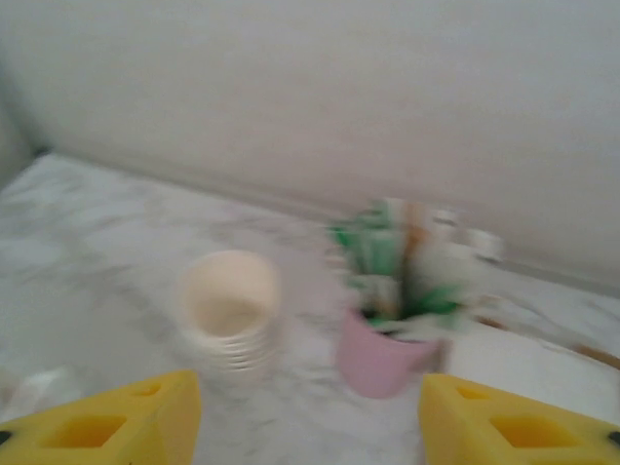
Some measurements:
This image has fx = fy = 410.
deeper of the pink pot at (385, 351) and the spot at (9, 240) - The spot at (9, 240)
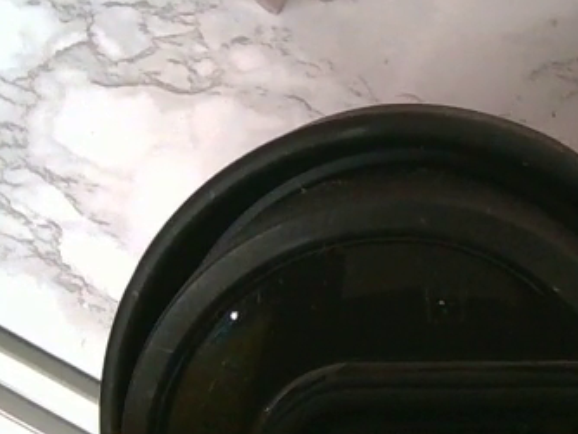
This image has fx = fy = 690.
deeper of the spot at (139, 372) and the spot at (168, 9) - The spot at (168, 9)
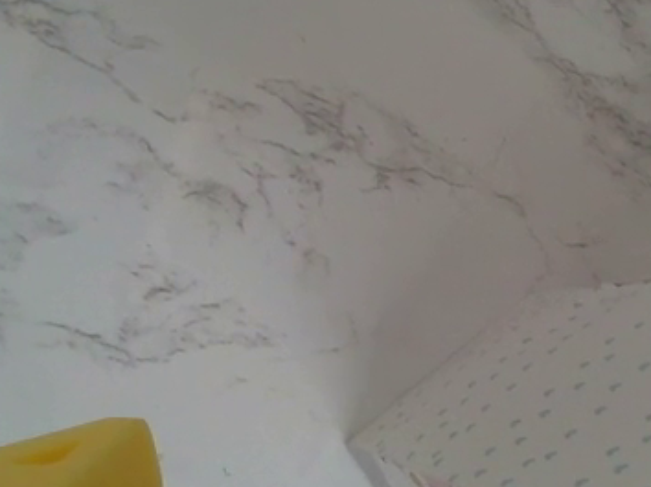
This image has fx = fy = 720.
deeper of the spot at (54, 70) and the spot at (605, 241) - The spot at (605, 241)
